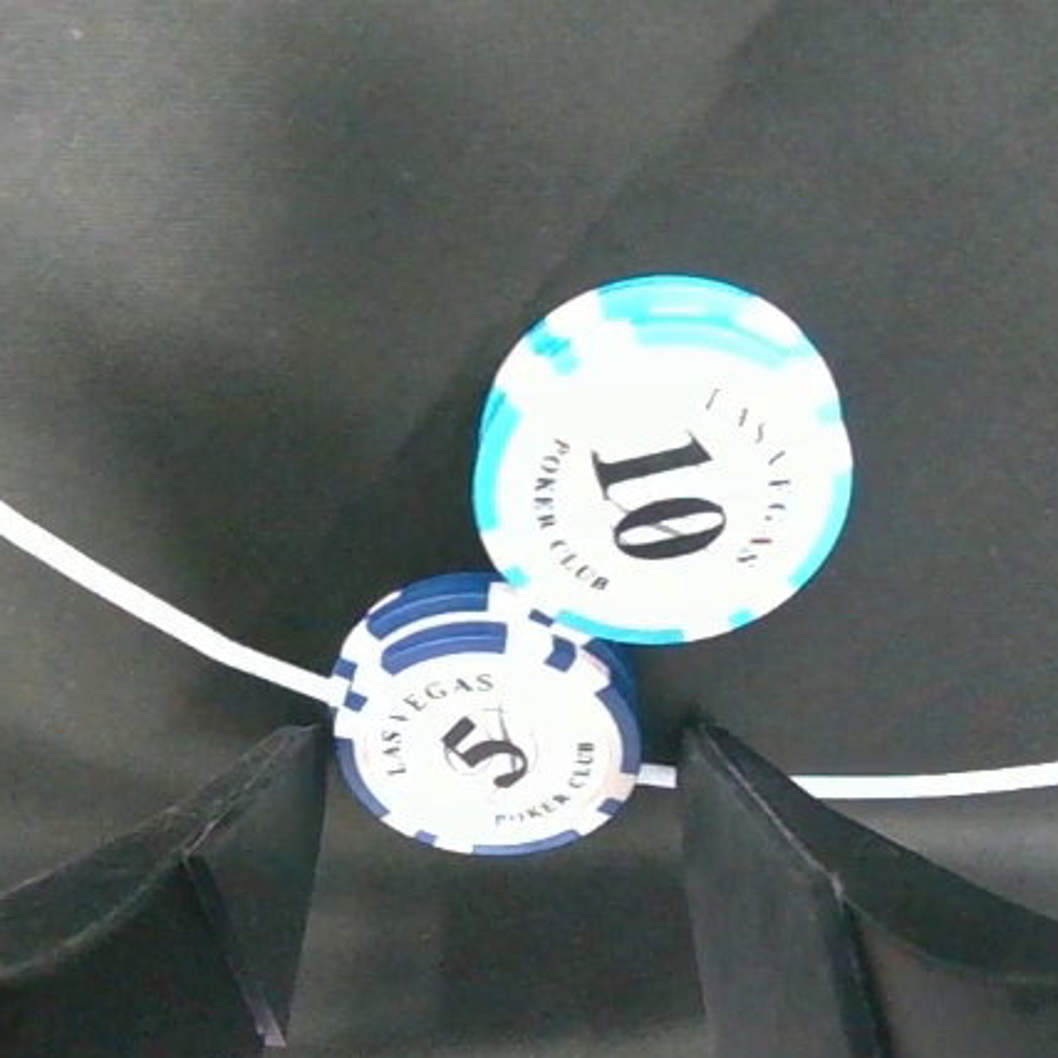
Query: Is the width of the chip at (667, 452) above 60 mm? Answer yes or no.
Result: no
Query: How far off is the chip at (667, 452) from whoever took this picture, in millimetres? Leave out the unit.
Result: 112
